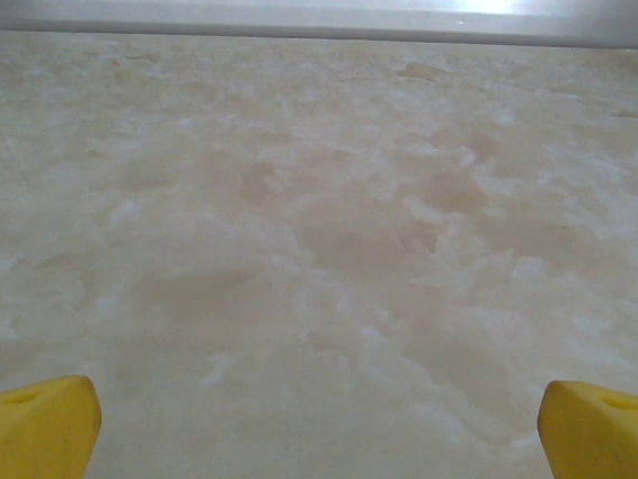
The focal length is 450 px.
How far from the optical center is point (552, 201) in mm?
253

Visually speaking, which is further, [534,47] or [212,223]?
[534,47]

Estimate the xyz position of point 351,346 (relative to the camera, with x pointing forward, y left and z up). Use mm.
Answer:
(183, -13, -44)

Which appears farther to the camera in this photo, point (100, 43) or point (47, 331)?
point (100, 43)

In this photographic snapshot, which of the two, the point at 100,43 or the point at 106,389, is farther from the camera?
the point at 100,43

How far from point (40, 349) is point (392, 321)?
5.68 inches

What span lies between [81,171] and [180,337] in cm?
13.0

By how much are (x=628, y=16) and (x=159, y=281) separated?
1.615 feet

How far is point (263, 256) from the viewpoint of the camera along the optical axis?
214 millimetres

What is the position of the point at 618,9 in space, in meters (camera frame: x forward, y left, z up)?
(0.420, -0.285, 0.219)

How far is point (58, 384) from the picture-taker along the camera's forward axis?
0.278ft

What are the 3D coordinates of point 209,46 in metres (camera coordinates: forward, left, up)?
(0.362, 0.090, 0.158)

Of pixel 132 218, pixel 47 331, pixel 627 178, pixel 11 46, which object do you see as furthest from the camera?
pixel 11 46

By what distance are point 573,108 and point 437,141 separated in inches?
4.82

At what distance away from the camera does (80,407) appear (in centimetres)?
8.8

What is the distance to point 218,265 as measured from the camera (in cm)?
20.8

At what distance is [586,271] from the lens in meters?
0.218

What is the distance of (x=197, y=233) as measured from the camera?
0.221 metres

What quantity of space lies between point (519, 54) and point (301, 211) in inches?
10.88

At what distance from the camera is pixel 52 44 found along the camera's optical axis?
35.3 centimetres

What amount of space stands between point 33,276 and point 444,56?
0.337 m

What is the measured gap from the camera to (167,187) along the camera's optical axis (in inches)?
9.57

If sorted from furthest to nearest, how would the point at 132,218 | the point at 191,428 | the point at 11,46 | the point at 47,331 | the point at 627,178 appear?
the point at 11,46, the point at 627,178, the point at 132,218, the point at 47,331, the point at 191,428
